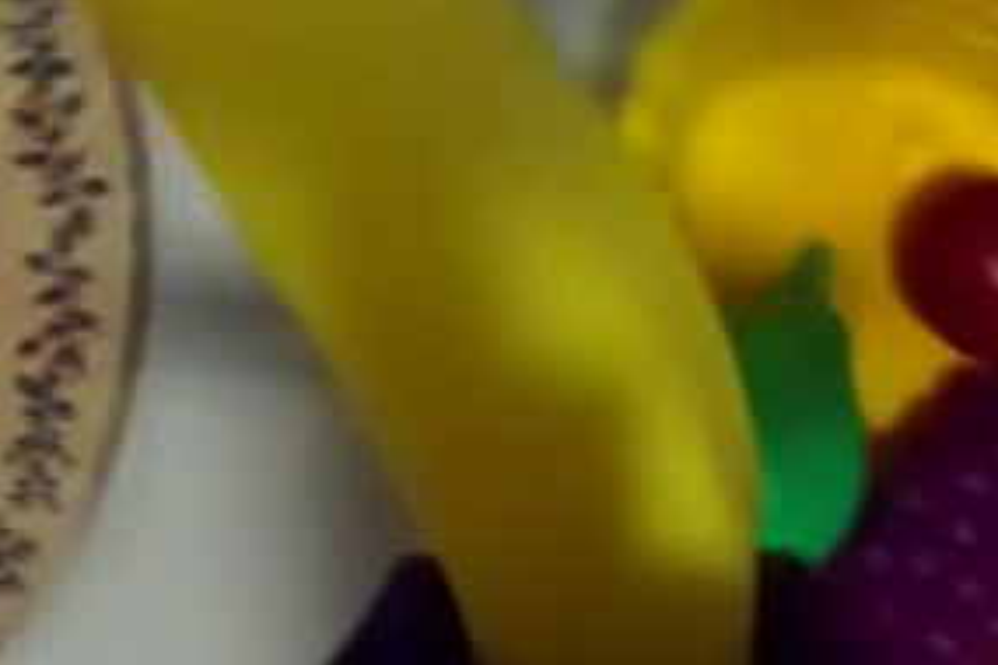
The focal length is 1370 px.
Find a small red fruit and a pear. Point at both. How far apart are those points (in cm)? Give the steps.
Small red fruit: at (989, 257), depth ~ 33.0 cm
Pear: at (803, 421), depth ~ 30.5 cm
Offset across the image ~ 6.2 cm
Depth offset = 33.0 - 30.5 = 2.5 cm
Straight-line distance = sqrt(offset across the image**2 + depth offset**2) = sqrt(6.2**2 + 2.5**2) = 6.7 cm
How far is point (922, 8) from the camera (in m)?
0.31
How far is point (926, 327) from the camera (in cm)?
35.9
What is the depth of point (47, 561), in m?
0.33
